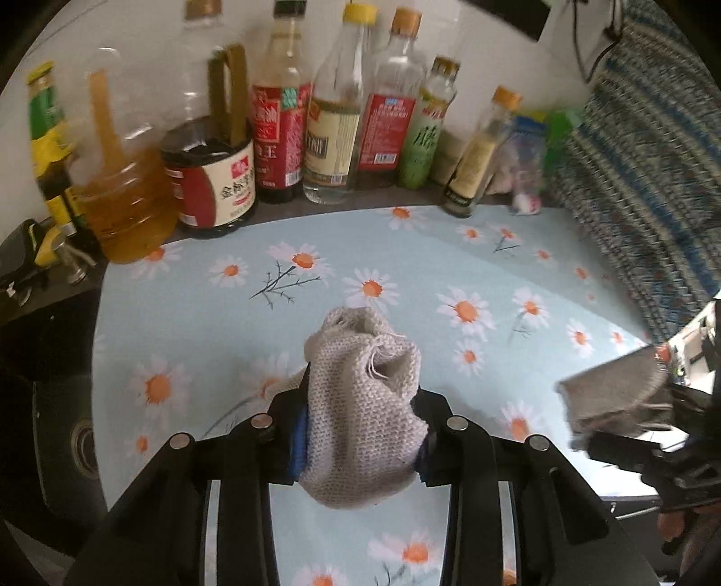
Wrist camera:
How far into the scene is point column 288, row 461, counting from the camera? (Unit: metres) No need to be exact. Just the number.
0.07
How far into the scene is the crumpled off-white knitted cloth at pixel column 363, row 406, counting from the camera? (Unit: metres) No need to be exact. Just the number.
0.08
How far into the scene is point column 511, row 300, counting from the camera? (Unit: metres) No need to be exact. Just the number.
0.30
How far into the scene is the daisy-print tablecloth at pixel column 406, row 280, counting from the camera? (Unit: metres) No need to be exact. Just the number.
0.29
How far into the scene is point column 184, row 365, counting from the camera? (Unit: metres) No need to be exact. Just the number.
0.20
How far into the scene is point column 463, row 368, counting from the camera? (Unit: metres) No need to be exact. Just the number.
0.24
